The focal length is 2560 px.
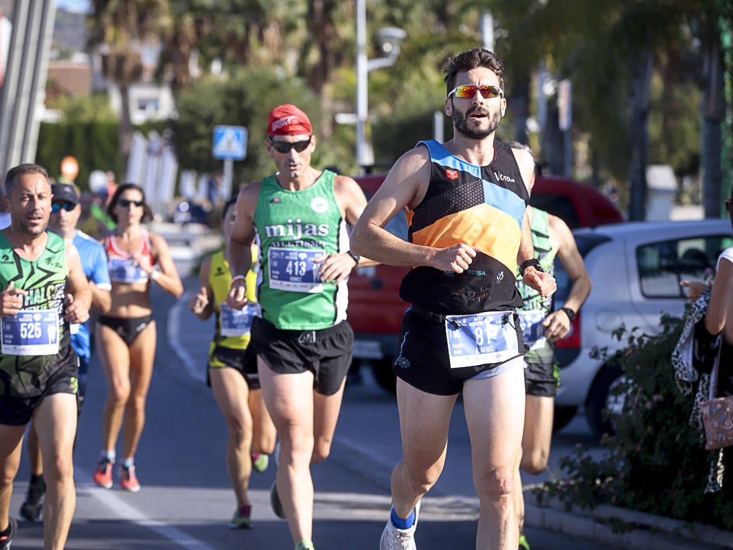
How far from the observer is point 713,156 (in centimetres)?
3260

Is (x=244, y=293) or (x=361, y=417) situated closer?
(x=244, y=293)

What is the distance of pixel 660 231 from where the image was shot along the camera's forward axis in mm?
19455

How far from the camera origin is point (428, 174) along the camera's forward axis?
9772 mm

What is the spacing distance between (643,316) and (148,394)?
27.0 ft

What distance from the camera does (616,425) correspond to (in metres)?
14.0

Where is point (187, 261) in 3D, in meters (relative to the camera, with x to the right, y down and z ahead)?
(-4.51, -0.34, 64.78)

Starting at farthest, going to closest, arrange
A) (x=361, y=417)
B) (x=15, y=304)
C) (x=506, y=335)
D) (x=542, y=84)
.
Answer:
(x=542, y=84)
(x=361, y=417)
(x=15, y=304)
(x=506, y=335)

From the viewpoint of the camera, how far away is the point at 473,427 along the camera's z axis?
9670 mm

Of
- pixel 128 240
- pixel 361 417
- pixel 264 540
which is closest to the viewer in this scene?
pixel 264 540

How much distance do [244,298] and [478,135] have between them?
9.48ft

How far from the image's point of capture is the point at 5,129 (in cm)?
3950

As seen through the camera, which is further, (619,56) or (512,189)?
(619,56)

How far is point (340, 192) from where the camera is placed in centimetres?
1270

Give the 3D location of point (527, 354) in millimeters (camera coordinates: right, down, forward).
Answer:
(815, 401, 12948)

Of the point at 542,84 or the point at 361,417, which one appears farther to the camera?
the point at 542,84

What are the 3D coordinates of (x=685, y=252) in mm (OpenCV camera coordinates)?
(2426, -170, 19501)

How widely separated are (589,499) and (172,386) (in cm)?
1351

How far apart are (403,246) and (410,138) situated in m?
69.6

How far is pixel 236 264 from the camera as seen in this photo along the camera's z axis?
13.0 meters

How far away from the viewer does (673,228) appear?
19.5m

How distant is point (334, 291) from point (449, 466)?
5.76 metres

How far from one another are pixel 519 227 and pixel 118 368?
7256 mm
